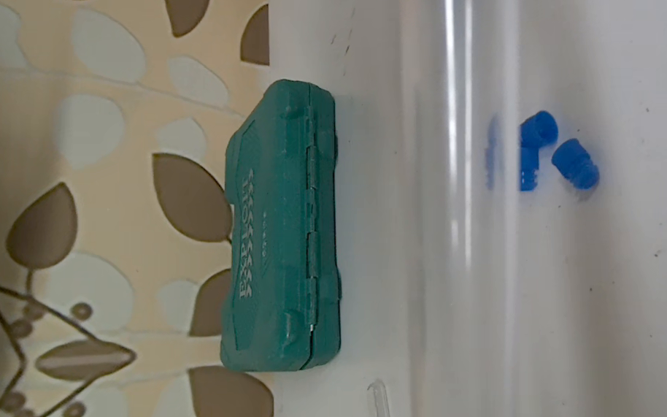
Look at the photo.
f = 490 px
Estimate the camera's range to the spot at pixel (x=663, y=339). ~17cm
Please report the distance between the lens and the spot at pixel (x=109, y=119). ~63cm
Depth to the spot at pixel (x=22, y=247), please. ~57cm
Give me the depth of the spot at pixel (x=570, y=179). ~21cm
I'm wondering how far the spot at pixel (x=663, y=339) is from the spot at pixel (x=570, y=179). ~8cm
